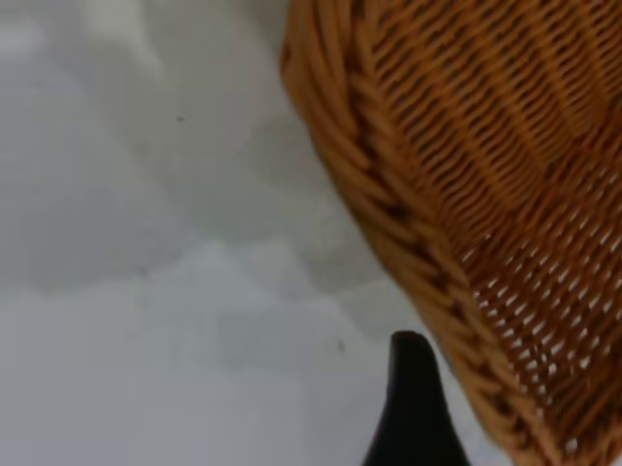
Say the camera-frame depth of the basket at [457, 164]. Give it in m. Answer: 0.25 m
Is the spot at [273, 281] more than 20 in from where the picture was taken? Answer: No
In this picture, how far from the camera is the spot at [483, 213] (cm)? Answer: 27 cm
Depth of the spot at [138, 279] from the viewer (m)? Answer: 0.21 m
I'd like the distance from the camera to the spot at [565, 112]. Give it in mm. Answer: 266 mm
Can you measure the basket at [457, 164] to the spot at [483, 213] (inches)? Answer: 1 in
